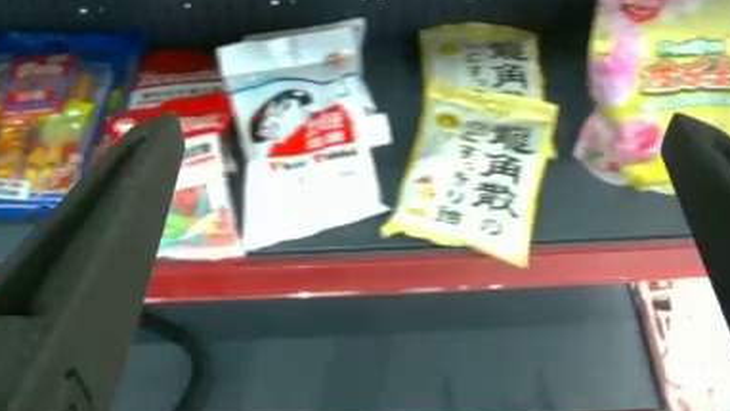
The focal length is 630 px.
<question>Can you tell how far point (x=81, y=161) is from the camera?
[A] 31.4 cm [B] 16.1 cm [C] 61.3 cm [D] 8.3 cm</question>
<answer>[C] 61.3 cm</answer>
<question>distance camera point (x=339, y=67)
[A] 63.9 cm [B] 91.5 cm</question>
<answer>[A] 63.9 cm</answer>
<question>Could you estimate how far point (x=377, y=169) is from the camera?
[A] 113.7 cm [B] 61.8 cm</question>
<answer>[B] 61.8 cm</answer>
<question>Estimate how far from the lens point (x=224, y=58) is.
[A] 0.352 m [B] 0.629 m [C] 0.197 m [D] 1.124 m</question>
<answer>[B] 0.629 m</answer>
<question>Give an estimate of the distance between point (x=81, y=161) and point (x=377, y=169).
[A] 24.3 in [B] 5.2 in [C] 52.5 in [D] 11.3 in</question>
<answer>[D] 11.3 in</answer>
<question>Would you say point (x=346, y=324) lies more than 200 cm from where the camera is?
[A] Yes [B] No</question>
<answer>[B] No</answer>
